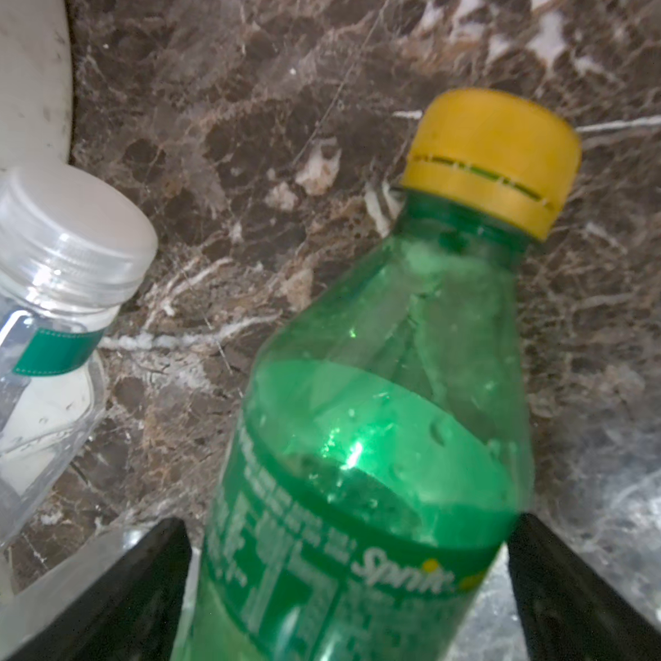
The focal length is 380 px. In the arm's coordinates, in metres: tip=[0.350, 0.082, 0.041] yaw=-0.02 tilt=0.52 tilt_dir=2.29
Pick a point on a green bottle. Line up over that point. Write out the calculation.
Green bottle: at (373, 498)
Going straight down, the gripper lands at: (344, 535)
Offset right in the image ≈ 0.015 m
Offset up in the image ≈ 0.028 m
Image right, in the arm's axes = (cos(yaw), sin(yaw)) = (cos(-0.02), sin(-0.02)) = (1.000, -0.020)
Image up, in the arm's axes = (-sin(yaw), cos(yaw)) = (0.020, 1.000)
Move = offset right × image right + offset up × image up = 0.015 × (1.000, -0.020) + 0.028 × (0.020, 1.000) = (0.016, 0.028) m
Goal = tip + move = (0.350, 0.082) + (0.016, 0.028) = (0.366, 0.110) m
Distance to move = √(0.016² + 0.028²) = 0.032 m
Lined up before moving (within 0.02 m)? 0.032 ≥ 0.02, so no
